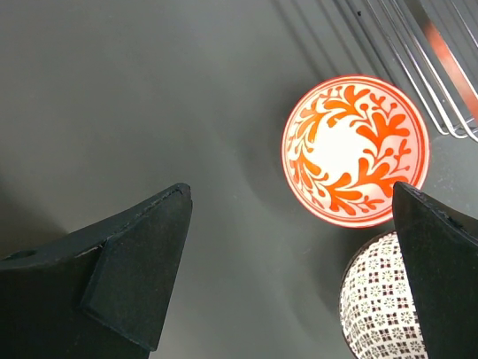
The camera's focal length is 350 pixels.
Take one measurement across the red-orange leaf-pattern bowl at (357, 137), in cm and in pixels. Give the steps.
Physical span ≈ 11.5 cm
Edge pixels: (302, 204), (405, 96)
Span in the image = √((405 - 302)² + (204 - 96)²) = 149 px
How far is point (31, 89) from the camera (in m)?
0.30
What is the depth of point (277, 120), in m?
0.32
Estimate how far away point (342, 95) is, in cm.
28.4
